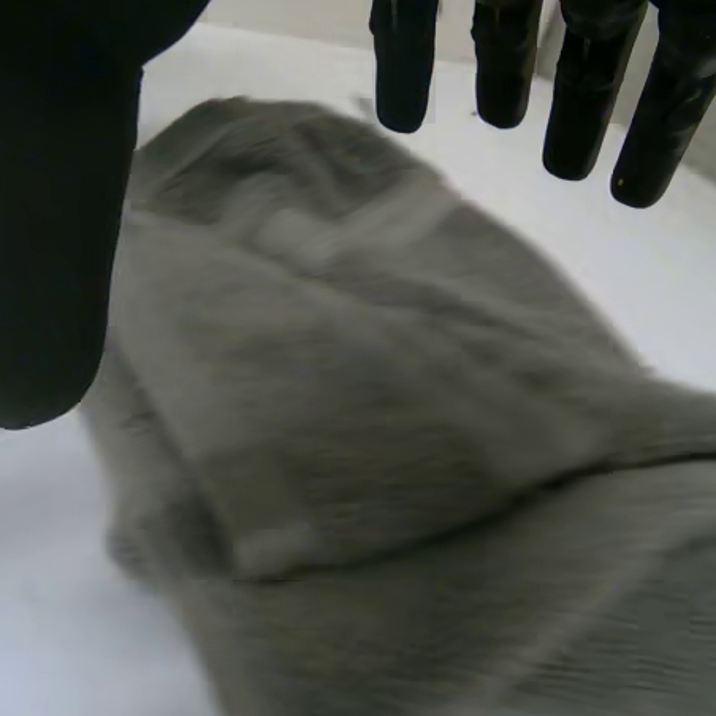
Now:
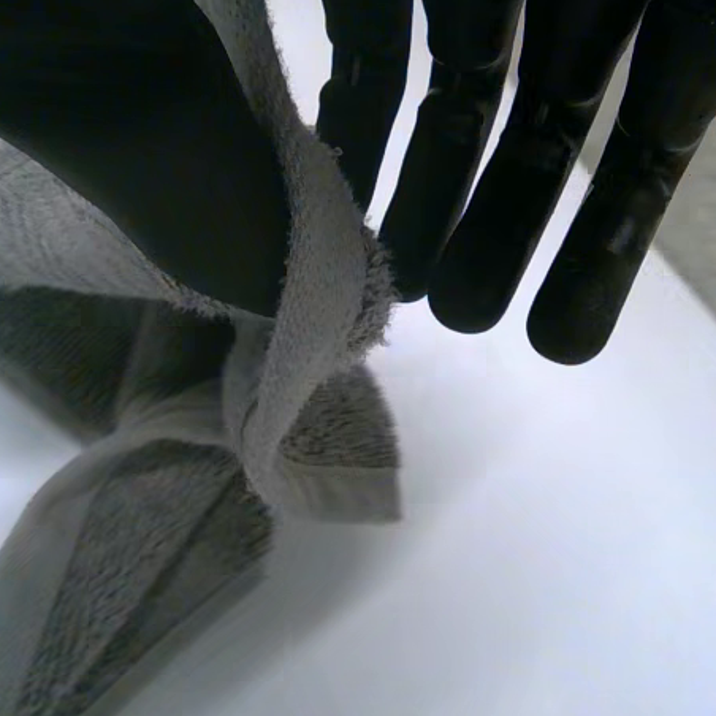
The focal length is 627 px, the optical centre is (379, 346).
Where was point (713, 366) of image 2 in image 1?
out of view
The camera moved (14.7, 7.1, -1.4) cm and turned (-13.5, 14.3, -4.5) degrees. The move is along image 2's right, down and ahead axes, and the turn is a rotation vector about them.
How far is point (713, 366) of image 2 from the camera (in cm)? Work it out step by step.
Match in image 1: out of view, so can't triangulate
Depth by eye ≈ 56.5 cm
